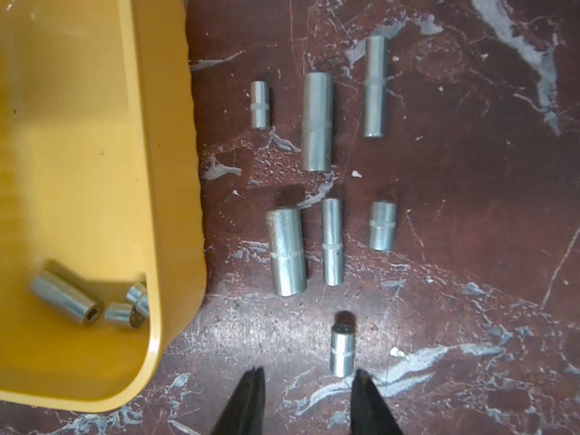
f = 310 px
Q1. If the camera rolled a half turn around its lens axis, which side of the image would the short socket seen at (383, 213) be on, left or right?
A1. Left.

Q2. Which word wrongly describes where the silver socket seen at (284, 219) is relative to the short socket seen at (383, 213), right or left?
A2. Right.

